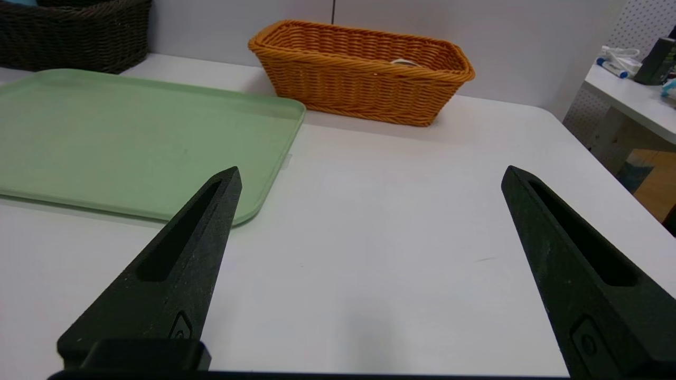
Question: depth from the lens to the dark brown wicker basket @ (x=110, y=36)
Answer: About 0.488 metres.

